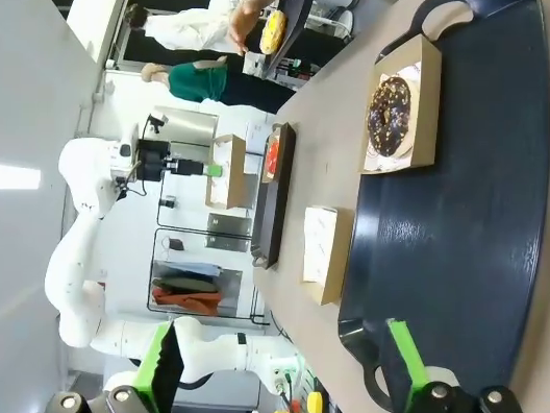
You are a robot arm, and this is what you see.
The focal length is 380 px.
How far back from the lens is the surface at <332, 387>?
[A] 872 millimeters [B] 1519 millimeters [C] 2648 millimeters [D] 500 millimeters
[D] 500 millimeters

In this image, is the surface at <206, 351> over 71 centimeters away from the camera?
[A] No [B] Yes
[B] Yes

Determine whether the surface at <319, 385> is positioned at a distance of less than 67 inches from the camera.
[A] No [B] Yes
[B] Yes

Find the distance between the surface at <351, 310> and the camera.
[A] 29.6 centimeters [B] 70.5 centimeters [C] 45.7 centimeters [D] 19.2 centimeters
[C] 45.7 centimeters

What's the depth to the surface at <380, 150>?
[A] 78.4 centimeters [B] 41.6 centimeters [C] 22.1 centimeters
[B] 41.6 centimeters

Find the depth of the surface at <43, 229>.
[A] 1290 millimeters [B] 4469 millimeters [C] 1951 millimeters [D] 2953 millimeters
[D] 2953 millimeters

